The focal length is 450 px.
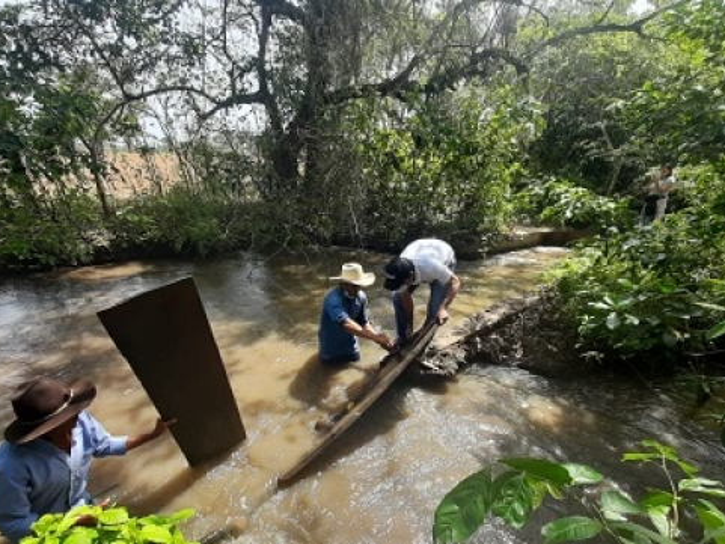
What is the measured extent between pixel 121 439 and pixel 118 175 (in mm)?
7375

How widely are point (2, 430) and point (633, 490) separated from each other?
17.2 feet

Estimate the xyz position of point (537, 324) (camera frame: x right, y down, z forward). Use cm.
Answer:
(205, 62, 543)

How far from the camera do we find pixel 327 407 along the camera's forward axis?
445cm

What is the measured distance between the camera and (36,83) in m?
6.47

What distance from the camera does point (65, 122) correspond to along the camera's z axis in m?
6.41

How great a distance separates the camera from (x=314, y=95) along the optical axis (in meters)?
8.31

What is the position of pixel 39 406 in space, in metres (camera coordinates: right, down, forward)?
(-1.47, 0.61, 1.99)

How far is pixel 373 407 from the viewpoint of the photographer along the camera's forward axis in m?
4.32

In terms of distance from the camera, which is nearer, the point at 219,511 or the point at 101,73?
the point at 219,511

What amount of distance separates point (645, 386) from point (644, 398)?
0.66ft

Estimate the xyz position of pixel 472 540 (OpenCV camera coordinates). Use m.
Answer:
(0.72, 1.77, 3.02)

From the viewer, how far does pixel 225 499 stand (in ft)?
10.7

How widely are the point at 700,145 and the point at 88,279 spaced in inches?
331

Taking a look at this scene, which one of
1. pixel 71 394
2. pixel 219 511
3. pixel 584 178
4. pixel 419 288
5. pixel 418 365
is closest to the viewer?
pixel 71 394

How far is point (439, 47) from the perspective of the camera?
8.50m

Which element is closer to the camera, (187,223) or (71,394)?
(71,394)

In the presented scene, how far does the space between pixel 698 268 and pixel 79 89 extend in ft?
29.2

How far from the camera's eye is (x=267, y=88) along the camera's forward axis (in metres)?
8.79

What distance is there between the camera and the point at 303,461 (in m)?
3.45

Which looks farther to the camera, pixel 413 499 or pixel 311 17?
pixel 311 17

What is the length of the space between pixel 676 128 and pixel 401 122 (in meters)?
5.77

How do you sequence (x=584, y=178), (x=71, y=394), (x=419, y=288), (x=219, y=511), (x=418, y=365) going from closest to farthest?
(x=71, y=394) → (x=219, y=511) → (x=418, y=365) → (x=419, y=288) → (x=584, y=178)
